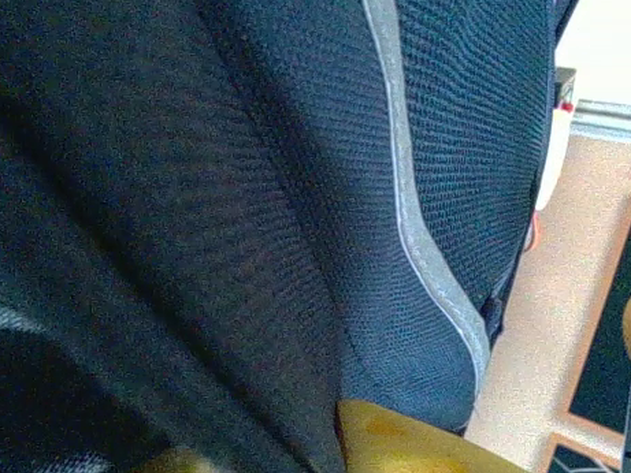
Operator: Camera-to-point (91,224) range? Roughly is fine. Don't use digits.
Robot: Fifty-eight millimetres.
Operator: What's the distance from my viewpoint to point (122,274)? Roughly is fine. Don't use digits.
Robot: Sixty-one millimetres.
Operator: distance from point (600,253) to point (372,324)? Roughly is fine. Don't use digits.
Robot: Seven hundred twenty-nine millimetres.
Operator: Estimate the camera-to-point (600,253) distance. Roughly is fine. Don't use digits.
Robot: Seven hundred fifty-three millimetres.
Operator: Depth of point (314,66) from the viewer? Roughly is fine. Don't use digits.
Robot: Eighty-six millimetres.
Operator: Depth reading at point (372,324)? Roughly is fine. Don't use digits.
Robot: One hundred thirty millimetres.
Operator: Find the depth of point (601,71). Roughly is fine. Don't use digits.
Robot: Seven hundred fourteen millimetres.
